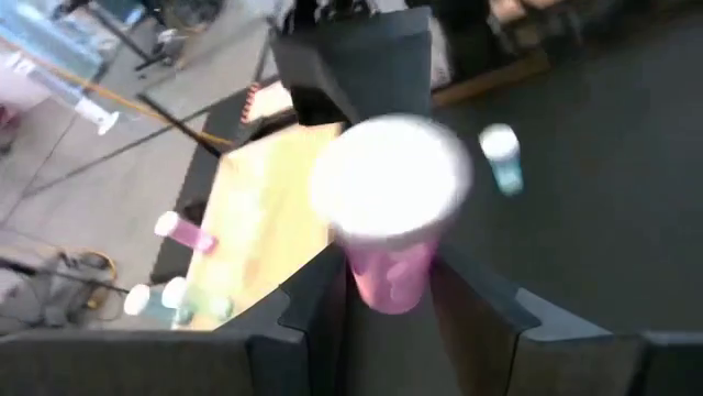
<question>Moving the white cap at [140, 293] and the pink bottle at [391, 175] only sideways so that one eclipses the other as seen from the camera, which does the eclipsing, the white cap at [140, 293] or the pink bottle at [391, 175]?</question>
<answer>The pink bottle</answer>
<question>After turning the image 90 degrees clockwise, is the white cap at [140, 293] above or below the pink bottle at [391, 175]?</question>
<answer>Above</answer>
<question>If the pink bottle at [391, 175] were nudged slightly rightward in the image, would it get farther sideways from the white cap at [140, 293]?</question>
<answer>Yes</answer>
